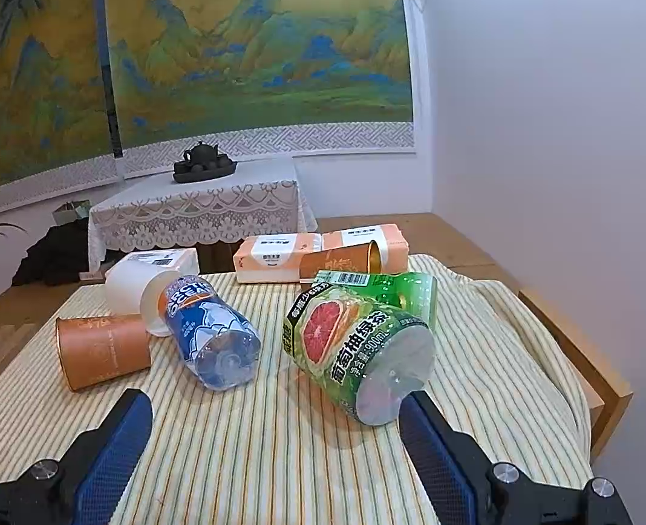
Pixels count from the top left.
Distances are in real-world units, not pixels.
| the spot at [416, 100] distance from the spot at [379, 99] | 8 inches |
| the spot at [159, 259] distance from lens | 19 inches |
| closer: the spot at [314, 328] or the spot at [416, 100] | the spot at [314, 328] |
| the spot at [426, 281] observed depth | 13 inches |
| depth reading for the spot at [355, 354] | 9 inches |
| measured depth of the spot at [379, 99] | 67 inches |
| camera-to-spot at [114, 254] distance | 45 inches |
